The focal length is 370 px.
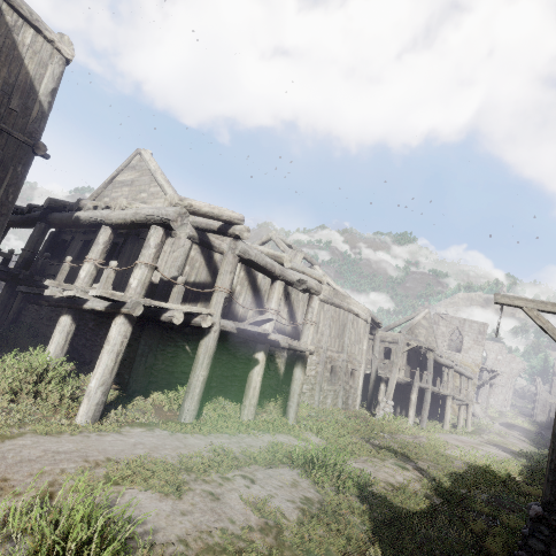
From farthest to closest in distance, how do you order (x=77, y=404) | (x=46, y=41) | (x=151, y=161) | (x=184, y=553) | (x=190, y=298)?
(x=151, y=161)
(x=190, y=298)
(x=46, y=41)
(x=77, y=404)
(x=184, y=553)

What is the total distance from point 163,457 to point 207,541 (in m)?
2.13

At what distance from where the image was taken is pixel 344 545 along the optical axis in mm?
5185

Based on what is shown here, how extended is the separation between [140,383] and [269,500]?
5777 millimetres

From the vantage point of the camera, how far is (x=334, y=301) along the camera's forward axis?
19029 mm

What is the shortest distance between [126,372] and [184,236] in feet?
14.4

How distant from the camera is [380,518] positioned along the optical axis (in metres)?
6.48

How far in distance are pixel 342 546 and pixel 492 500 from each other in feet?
26.2

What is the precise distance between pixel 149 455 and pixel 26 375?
369 centimetres

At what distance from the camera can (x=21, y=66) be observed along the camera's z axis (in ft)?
27.7

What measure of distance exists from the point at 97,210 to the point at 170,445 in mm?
7179

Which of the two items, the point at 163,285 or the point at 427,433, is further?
the point at 427,433

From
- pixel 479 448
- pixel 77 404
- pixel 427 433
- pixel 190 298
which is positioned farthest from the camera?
pixel 479 448

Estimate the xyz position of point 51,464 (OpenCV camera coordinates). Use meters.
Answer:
(-3.07, 2.52, 5.05)

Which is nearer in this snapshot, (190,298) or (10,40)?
(10,40)

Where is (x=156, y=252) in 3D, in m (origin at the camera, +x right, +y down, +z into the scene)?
(-2.76, -0.60, 8.36)

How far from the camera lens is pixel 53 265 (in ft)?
52.4

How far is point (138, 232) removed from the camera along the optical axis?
12.9 m

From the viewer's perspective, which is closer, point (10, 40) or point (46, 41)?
point (10, 40)

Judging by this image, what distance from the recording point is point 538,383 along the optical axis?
58619mm

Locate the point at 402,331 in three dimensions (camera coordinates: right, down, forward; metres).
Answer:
(9.47, 4.03, 28.10)

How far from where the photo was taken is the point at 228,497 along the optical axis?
5.59m

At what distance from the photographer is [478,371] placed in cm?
4221
